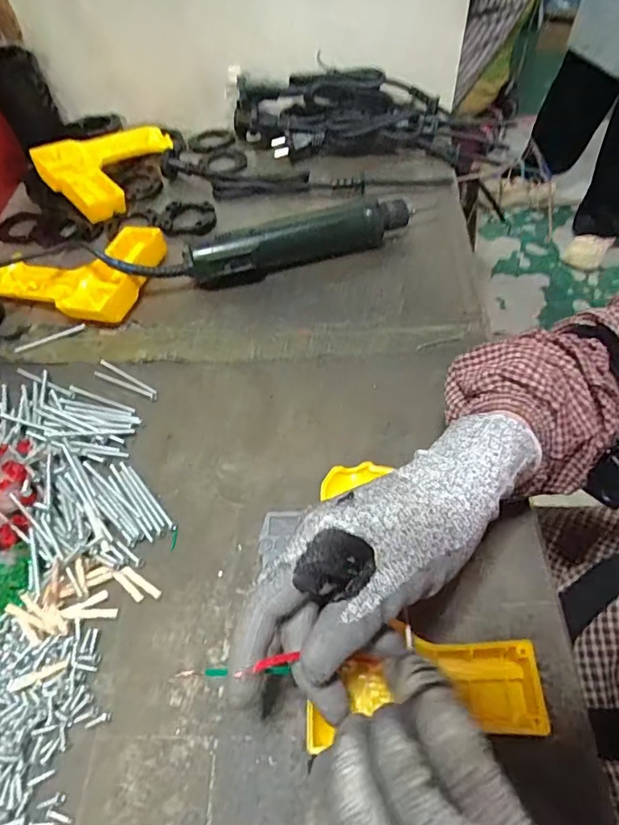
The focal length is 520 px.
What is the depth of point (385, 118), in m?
0.58
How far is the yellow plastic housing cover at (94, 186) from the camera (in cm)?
60.2
